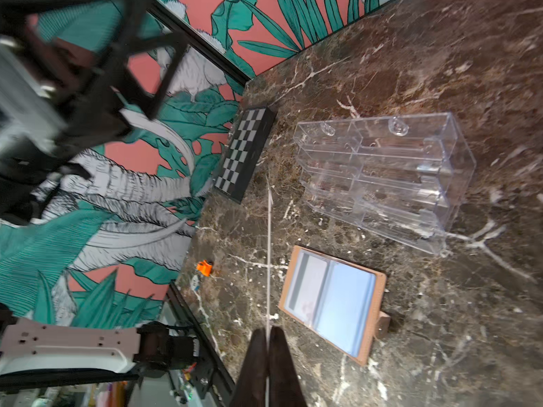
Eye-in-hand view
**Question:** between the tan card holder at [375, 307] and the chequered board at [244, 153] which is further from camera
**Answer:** the chequered board

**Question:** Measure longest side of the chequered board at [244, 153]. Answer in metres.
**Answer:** 0.233 m

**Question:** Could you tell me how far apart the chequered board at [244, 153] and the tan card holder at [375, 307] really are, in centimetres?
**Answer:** 44.4 cm

